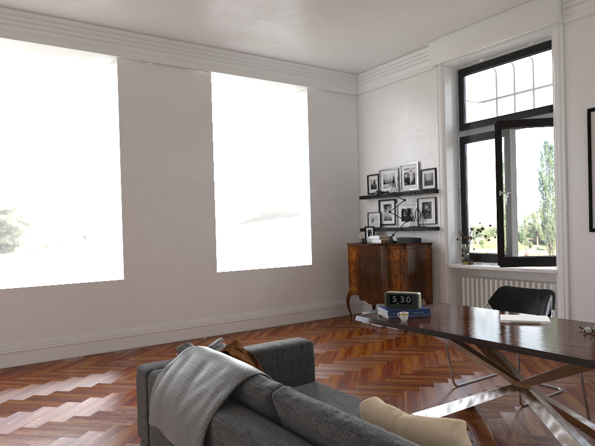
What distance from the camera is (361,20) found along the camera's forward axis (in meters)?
6.34

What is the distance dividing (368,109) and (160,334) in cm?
476

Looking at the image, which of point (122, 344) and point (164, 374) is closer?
point (164, 374)

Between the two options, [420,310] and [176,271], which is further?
[176,271]

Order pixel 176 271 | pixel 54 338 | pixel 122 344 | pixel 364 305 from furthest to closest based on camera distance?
pixel 364 305
pixel 176 271
pixel 122 344
pixel 54 338

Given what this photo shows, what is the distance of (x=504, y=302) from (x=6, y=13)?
6066 millimetres

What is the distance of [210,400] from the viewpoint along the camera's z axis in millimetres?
2399

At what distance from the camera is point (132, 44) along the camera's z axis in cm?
648

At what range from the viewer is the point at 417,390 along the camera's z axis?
4.55 meters

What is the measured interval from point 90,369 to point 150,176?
2479mm

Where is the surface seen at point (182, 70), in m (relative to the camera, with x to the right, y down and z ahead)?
(-1.55, -2.20, 6.91)

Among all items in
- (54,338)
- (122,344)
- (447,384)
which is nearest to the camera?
(447,384)

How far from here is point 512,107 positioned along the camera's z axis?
6.59 m

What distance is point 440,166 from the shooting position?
7.18 m

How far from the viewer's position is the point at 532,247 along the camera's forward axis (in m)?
6.12

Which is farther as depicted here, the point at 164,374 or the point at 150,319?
the point at 150,319

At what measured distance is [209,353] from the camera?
2798 millimetres

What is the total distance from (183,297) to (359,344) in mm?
2415

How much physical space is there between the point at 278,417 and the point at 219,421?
26 cm

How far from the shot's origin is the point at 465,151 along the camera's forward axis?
720 centimetres

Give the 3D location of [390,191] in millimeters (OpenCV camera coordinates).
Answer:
(1447, -666, 7991)

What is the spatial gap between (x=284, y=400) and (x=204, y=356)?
30.7 inches

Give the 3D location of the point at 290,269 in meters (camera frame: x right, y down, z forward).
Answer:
(-0.10, 0.53, 7.88)
